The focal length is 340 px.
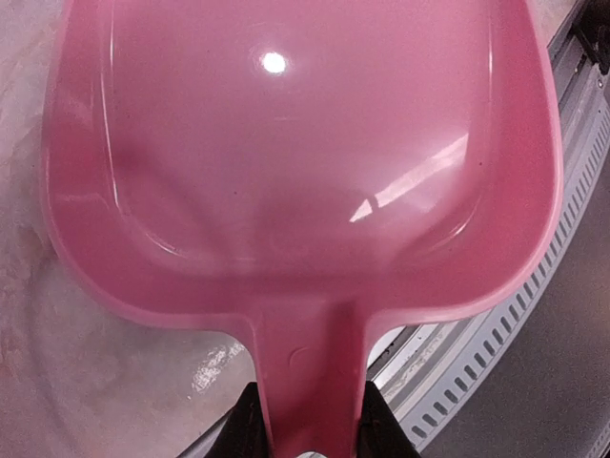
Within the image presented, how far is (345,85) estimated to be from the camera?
3.62 inches

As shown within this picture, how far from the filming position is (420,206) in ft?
0.309

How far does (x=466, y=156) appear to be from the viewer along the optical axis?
0.093m

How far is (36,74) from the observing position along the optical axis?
5.25 inches

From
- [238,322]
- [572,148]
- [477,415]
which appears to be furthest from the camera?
[572,148]

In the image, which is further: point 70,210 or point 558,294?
point 558,294

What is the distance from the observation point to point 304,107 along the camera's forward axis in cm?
9.3

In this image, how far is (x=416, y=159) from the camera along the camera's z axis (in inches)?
3.69

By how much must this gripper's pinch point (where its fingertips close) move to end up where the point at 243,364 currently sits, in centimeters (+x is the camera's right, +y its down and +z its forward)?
(-3.4, 2.0, 7.3)

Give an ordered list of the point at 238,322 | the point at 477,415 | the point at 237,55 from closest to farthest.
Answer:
the point at 238,322 → the point at 237,55 → the point at 477,415

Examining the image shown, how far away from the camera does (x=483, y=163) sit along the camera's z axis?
92 millimetres

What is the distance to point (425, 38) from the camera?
0.090 m

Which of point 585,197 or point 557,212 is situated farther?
point 585,197

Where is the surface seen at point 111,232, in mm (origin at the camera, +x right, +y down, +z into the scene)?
(-54, 1, 84)

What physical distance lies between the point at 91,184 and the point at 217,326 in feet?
0.183

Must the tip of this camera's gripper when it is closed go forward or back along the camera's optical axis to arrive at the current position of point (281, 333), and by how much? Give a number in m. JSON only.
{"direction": "back", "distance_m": 0.026}

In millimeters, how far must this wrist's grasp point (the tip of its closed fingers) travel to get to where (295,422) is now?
26

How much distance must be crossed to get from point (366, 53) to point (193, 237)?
2.94 inches

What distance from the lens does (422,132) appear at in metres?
0.093

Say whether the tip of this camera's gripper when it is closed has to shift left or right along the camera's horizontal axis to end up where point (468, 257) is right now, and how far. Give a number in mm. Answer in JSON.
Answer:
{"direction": "right", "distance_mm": 44}

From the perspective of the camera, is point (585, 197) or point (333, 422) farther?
point (585, 197)

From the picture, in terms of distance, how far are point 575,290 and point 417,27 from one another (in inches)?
10.87

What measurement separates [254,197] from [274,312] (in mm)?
37

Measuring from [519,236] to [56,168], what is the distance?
0.396 ft

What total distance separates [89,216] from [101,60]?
0.051 metres

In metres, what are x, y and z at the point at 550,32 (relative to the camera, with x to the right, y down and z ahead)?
(0.240, -0.193, 0.229)

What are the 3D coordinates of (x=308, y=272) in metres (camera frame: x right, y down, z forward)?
(0.001, 0.012, 0.093)
